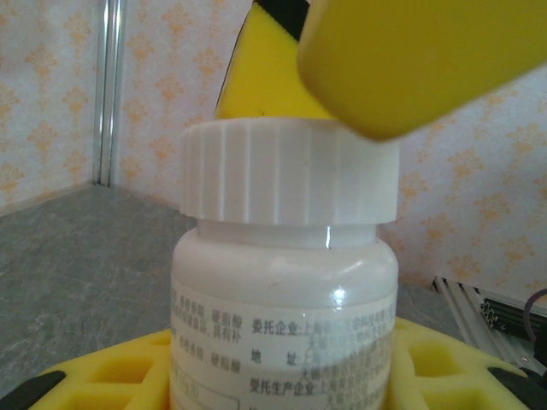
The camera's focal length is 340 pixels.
- Whats the length of the white ribbed cap near (262, 171)
- At its longest, the white ribbed cap near (262, 171) measures roughly 1.5 inches.
- What's the grasp width for the white ribbed cap near (262, 171)?
- To fit around the white ribbed cap near (262, 171), the fingers should spread 0.6 inches.
- How much is the distance from the white ribbed cap near (262, 171) to the white bottle near (284, 294)?
- Measured point to point, the white ribbed cap near (262, 171) and the white bottle near (284, 294) are 0.7 inches apart.
